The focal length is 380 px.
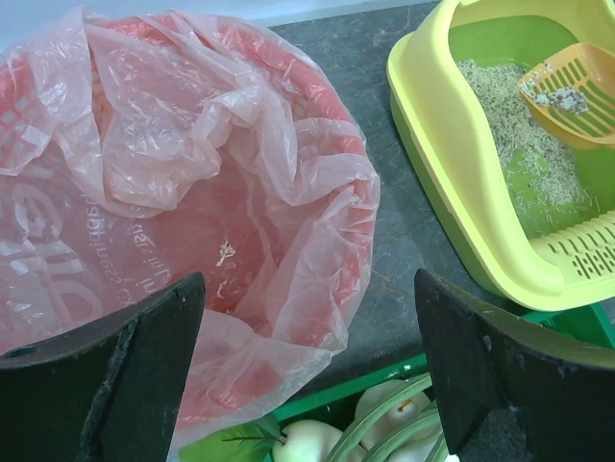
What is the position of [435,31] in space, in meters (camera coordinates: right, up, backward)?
(0.121, 0.198, -0.370)

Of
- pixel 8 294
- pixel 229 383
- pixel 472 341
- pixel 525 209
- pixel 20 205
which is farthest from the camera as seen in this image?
pixel 525 209

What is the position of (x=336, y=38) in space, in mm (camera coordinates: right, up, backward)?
(34, 282, -545)

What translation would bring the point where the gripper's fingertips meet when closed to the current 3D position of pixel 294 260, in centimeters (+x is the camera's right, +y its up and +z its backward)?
(-1.0, 0.2, -8.7)

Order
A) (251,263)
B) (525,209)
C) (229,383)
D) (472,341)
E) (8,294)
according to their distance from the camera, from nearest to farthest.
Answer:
(472,341)
(229,383)
(8,294)
(251,263)
(525,209)

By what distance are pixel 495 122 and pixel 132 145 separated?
0.463 metres

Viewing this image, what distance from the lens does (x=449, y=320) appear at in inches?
4.26

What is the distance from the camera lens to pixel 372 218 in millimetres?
217

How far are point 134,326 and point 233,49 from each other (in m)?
0.212

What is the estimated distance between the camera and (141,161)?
0.835 feet

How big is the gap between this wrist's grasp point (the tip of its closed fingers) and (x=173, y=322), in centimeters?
5.3

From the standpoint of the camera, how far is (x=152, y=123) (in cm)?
25.0

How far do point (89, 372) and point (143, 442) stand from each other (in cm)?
3.5

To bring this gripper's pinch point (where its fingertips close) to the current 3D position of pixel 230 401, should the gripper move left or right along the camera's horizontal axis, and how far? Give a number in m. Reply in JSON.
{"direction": "left", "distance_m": 0.037}

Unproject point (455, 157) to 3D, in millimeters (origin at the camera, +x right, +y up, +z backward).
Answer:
(142, 75, -377)

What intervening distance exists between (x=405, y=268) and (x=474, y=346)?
1.179 ft

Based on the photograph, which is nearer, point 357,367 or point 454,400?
point 454,400

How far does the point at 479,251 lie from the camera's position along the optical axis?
37.0 centimetres

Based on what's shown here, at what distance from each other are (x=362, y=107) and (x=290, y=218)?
28.8 cm

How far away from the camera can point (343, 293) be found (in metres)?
0.197

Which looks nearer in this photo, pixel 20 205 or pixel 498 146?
pixel 20 205

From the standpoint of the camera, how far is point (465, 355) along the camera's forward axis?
96 mm

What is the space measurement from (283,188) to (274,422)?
20.7 centimetres

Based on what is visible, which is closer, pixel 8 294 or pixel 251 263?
pixel 8 294

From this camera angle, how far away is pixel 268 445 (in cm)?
30.6

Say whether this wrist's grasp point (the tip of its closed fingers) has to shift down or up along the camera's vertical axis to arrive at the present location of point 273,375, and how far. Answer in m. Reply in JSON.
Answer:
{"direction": "down", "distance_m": 0.051}

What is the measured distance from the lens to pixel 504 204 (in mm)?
352
